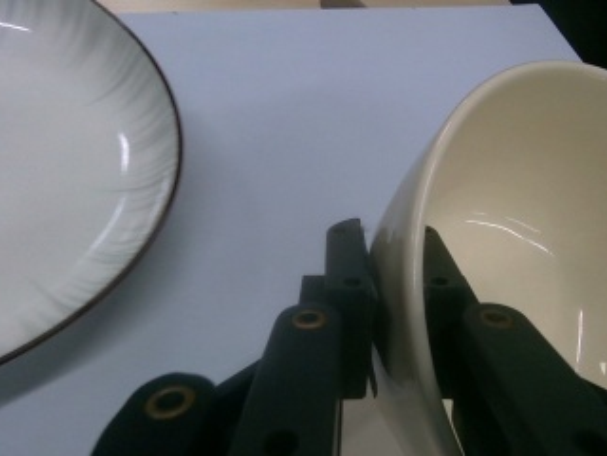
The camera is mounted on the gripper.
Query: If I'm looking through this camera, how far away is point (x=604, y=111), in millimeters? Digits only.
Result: 95
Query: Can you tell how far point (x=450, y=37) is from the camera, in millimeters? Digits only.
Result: 324
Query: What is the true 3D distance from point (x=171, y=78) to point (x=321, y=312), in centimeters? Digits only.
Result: 18.7
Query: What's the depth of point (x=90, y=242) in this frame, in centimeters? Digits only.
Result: 16.7
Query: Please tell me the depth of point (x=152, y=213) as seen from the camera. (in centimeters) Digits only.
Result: 16.1
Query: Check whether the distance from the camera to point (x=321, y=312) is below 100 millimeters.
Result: Yes.
